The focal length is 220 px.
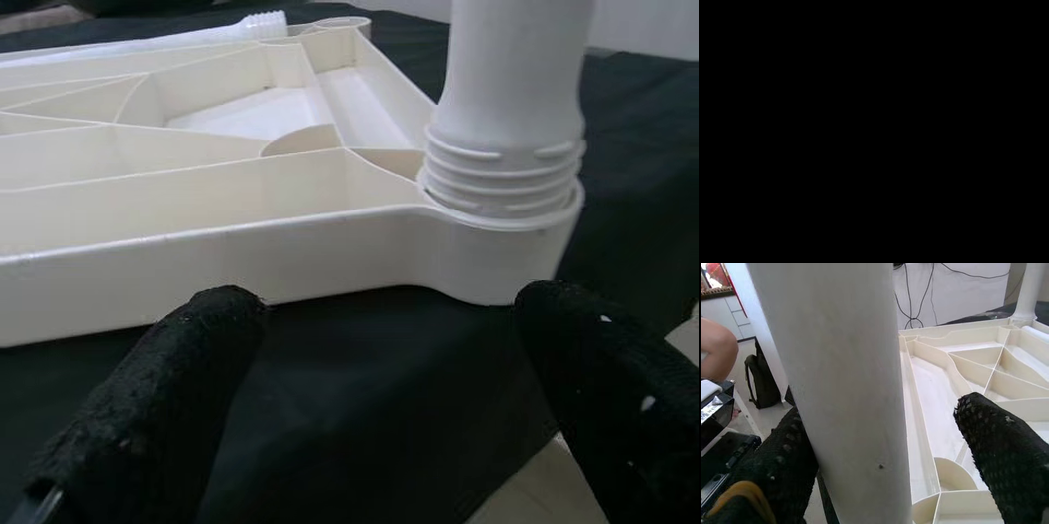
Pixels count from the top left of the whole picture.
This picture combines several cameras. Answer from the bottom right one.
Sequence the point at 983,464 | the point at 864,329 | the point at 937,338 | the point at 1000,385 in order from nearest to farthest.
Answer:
the point at 864,329, the point at 983,464, the point at 1000,385, the point at 937,338

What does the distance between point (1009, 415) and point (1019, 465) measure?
18 mm

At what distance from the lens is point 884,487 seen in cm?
7.3

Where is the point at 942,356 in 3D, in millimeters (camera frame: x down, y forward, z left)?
(-60, 377, -116)

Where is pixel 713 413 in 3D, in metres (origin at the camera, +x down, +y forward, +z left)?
(0.015, 0.149, 0.110)

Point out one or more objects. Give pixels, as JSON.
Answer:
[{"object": "dark bag", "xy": [761, 382]}]

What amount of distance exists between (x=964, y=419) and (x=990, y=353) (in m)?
0.32

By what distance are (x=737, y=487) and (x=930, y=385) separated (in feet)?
0.96

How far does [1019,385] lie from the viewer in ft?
0.91

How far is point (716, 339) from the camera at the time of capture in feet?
2.67

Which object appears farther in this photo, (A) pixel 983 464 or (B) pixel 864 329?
(A) pixel 983 464

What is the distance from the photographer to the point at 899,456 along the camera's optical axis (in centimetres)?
7.0

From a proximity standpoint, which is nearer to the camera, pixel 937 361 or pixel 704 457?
pixel 704 457

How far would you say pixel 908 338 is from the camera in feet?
1.44

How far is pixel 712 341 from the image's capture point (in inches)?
31.91

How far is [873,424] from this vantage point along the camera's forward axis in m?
0.06

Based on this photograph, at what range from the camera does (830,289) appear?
0.05m

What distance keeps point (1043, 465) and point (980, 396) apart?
37mm
